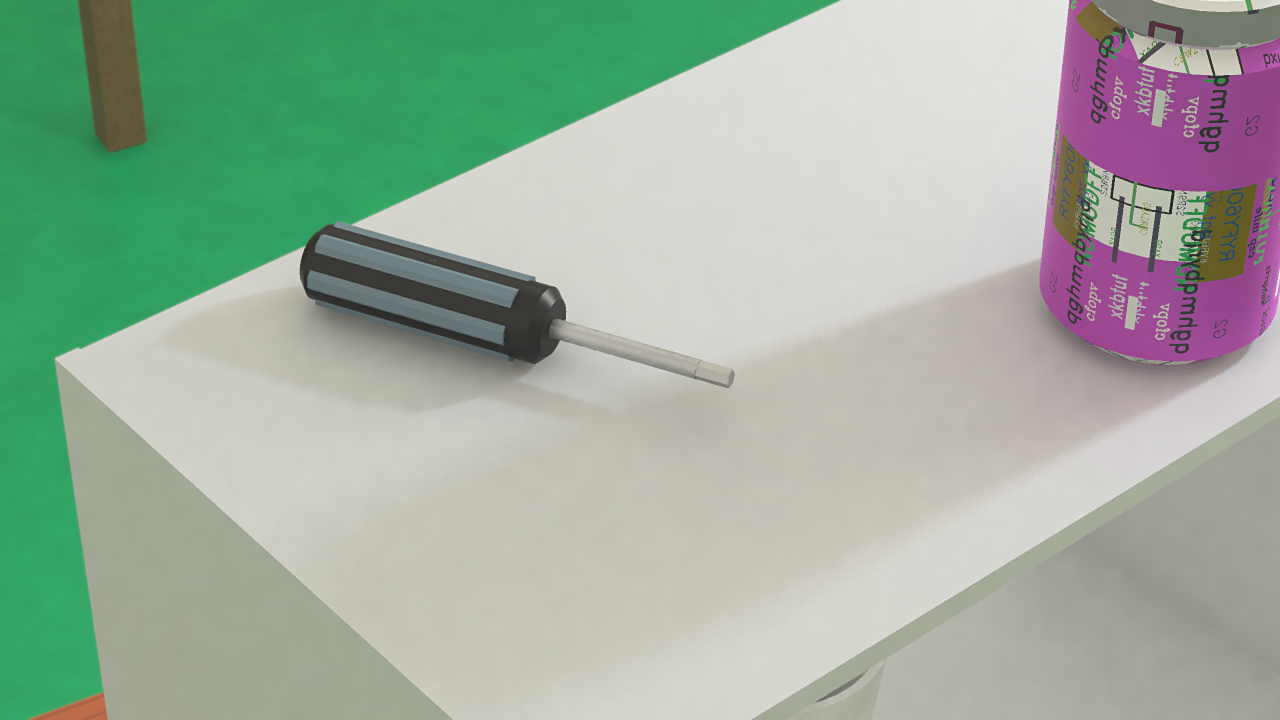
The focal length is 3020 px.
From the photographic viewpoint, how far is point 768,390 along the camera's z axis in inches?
33.89

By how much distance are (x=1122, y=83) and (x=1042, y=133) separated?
150 millimetres

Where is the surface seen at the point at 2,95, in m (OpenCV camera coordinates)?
(-0.724, -0.300, 3.428)

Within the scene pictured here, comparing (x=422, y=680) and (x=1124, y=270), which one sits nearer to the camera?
(x=422, y=680)

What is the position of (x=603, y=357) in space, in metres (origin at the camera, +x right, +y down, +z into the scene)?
(-0.011, -0.001, 0.872)

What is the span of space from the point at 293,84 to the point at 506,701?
107.86 inches

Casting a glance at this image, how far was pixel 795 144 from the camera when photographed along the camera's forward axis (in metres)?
0.958

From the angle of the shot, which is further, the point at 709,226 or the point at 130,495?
the point at 709,226

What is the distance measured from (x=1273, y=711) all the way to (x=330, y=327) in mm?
414

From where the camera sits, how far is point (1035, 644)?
113.0cm

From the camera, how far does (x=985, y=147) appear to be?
95.8 cm

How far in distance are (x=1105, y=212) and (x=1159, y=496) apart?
12.23 inches

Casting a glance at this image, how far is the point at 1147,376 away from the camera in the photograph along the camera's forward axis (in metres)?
0.867

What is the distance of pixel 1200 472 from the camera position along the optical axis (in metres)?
1.106

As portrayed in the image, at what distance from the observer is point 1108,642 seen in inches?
44.53

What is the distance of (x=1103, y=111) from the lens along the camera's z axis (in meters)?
0.824

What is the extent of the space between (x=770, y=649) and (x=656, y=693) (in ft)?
0.110

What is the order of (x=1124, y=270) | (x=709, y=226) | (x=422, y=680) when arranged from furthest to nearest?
1. (x=709, y=226)
2. (x=1124, y=270)
3. (x=422, y=680)

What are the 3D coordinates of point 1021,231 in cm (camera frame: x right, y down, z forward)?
(11.7, -3.9, 92.2)

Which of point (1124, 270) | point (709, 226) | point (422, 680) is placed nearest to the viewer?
point (422, 680)

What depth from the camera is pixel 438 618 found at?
78.6cm

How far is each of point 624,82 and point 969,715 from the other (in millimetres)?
2400
